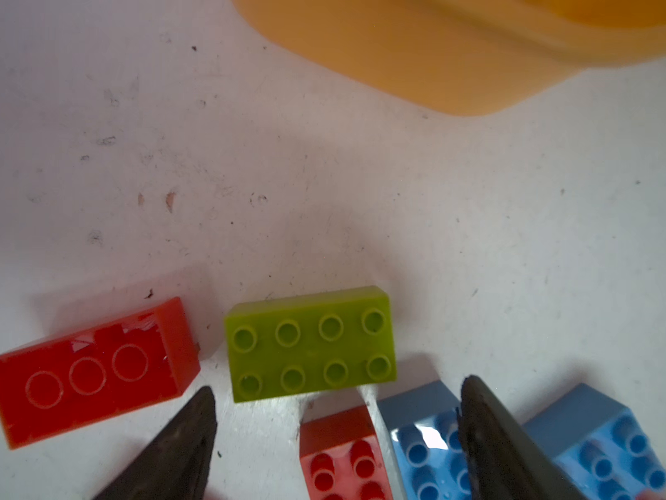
State whether the blue lego at (x=423, y=436) lies to the right or left of the green lego at (x=309, y=344) as seen in the image. Format: JSON Answer: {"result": "right"}
Is my hand over to the right of the red lego at (x=344, y=450)? Format: JSON Answer: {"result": false}
To reach the green lego at (x=309, y=344), which vertical direction in the picture must the blue lego at (x=423, y=436) travel? Format: JSON Answer: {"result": "up"}
Please state whether the green lego at (x=309, y=344) is down or up from the red lego at (x=344, y=450) in the image frame. Format: JSON Answer: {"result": "up"}
